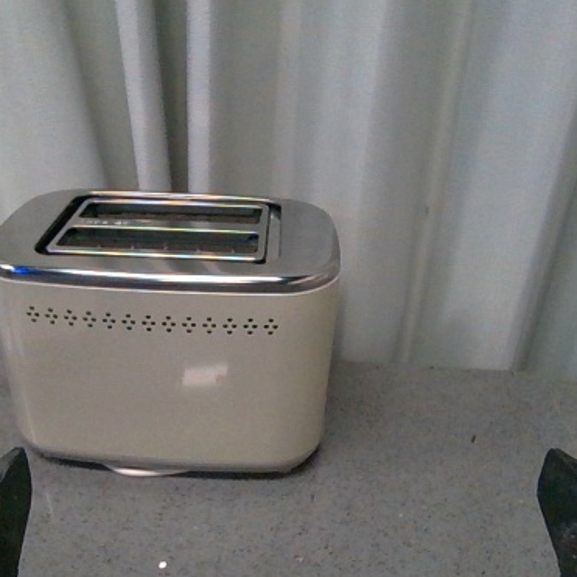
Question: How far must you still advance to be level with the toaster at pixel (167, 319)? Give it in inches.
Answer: 11.0 inches

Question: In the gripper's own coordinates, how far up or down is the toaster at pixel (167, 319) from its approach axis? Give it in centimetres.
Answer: Down: 13.1 centimetres

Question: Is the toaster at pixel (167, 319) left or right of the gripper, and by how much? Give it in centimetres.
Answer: Left: 4.5 centimetres

